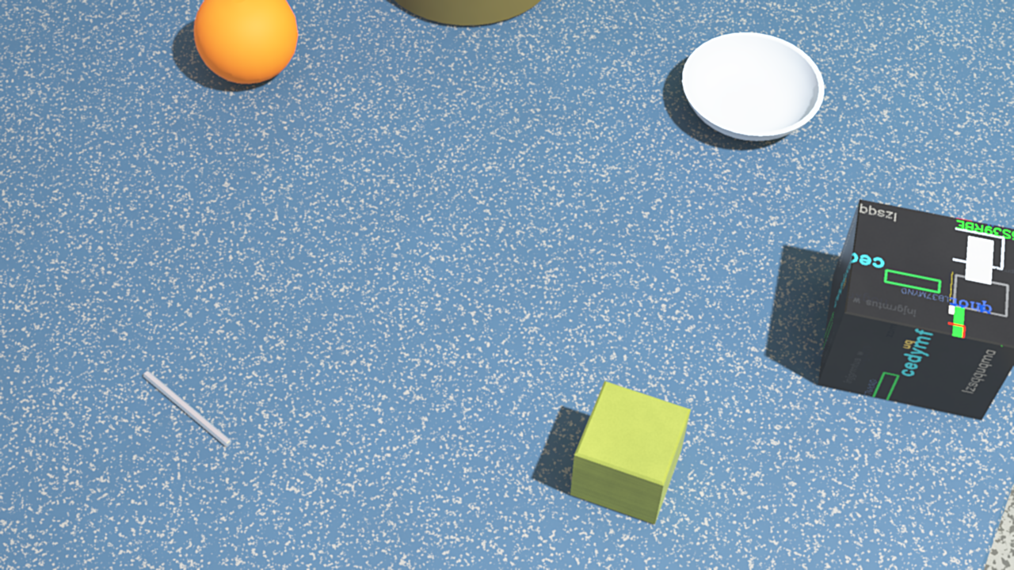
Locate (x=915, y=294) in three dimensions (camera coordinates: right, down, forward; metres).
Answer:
(0.210, 0.005, 0.700)

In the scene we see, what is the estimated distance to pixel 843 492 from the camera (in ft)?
2.347

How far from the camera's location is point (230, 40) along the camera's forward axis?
2.744 ft

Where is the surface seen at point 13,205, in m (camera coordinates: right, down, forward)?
(-0.298, -0.048, 0.823)

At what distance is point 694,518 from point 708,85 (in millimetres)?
303

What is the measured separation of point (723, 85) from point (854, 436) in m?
0.259

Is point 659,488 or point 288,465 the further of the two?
point 288,465

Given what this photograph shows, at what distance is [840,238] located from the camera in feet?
2.665

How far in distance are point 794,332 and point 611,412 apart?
0.144 metres

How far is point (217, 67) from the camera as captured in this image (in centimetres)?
85.2

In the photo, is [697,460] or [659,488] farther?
[697,460]

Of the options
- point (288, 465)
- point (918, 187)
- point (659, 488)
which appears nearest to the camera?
point (659, 488)

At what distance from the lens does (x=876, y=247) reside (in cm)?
71.8

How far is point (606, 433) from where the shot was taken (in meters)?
0.682

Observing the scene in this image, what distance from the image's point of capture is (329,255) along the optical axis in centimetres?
80.3

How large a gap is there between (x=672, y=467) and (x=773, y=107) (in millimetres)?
280

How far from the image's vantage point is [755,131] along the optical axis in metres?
0.856
